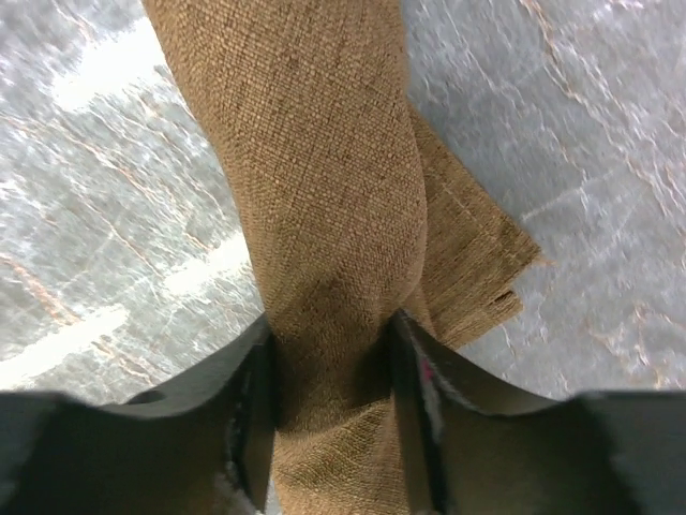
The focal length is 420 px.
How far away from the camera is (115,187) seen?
0.136 m

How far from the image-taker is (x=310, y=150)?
105mm

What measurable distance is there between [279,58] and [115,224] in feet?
0.274

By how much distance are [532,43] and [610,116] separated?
0.035 metres

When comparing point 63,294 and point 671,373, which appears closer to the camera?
point 63,294

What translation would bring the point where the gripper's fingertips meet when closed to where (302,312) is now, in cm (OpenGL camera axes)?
(-0.9, 0.6, 3.1)

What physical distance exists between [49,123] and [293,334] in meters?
0.099

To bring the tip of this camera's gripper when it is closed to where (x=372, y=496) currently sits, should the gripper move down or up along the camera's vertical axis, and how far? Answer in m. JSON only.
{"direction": "down", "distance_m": 0.056}

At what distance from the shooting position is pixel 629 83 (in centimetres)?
12.8

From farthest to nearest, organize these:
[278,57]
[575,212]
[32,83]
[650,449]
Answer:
[575,212], [32,83], [278,57], [650,449]

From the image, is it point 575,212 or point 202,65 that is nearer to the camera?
point 202,65

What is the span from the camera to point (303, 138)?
0.104 meters

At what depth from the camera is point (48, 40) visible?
11.9 cm

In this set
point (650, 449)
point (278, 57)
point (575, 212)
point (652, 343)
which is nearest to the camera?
point (650, 449)

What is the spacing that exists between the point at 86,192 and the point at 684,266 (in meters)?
0.213

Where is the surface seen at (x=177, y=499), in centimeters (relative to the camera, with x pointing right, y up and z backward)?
(-2.3, -3.4, -5.8)

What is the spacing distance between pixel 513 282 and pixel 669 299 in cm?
6.3

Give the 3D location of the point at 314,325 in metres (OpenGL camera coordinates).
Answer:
(-0.008, -0.019, -0.119)

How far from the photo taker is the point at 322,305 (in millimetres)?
117

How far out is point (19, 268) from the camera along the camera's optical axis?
0.481 feet

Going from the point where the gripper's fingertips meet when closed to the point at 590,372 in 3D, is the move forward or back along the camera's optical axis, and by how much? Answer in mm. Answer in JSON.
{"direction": "forward", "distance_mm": 22}

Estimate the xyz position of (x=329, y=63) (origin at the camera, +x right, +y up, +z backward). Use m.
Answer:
(-0.003, 0.047, -0.100)

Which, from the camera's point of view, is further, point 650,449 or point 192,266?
point 192,266

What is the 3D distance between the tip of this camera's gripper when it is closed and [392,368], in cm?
2.8

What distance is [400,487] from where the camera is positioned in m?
0.137

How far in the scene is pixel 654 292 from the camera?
0.157 metres
